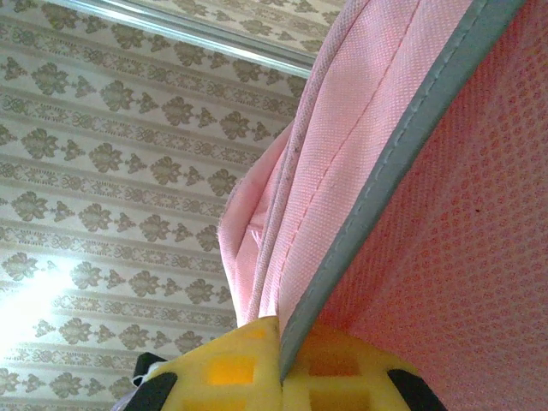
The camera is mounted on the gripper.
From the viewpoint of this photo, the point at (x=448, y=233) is 10.2 centimeters away.
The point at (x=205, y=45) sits 76.3 centimeters from the camera.
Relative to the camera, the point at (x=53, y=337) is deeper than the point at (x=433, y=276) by 68.4 centimeters.
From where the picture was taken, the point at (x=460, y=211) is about 10.0 centimeters away.
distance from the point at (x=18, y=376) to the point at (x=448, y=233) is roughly 103.3 centimeters
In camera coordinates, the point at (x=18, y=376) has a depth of 78.6 centimeters.
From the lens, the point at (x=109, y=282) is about 79.8 centimeters away.
